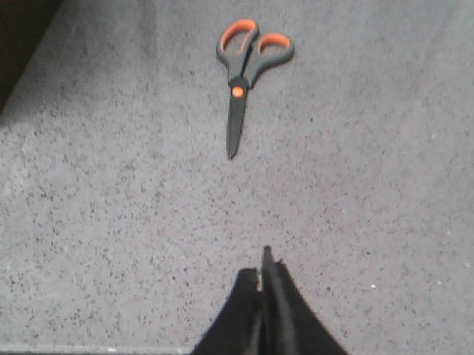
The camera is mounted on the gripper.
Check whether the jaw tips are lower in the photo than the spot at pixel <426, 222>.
Yes.
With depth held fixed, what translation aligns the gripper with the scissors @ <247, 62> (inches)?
Left: 0.6 inches, up: 0.5 inches.
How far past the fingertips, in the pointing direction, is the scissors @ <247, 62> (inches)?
14.9 inches.
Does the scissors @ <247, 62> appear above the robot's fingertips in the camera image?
Yes.
